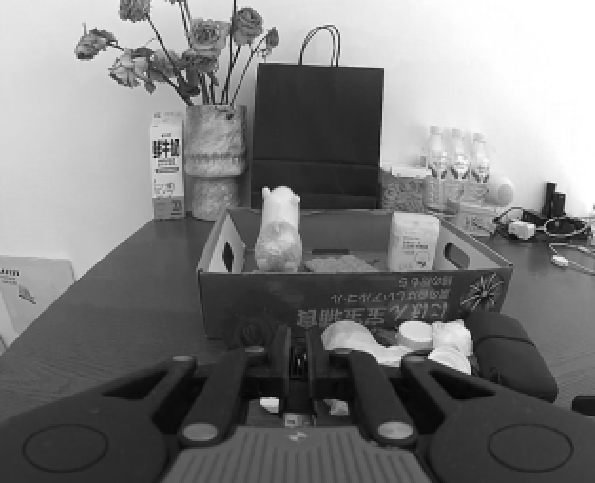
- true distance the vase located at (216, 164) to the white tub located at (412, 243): 40 centimetres
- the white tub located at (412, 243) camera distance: 42 centimetres
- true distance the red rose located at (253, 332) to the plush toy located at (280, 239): 13 centimetres
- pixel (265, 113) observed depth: 61 centimetres
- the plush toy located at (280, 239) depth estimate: 36 centimetres
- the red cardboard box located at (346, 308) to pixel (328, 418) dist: 11 centimetres
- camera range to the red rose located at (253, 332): 26 centimetres
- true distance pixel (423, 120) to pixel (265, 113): 37 centimetres
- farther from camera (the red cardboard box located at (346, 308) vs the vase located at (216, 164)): The vase
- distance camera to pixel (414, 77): 68 centimetres
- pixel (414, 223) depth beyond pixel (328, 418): 21 centimetres
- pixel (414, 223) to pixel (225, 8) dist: 64 centimetres
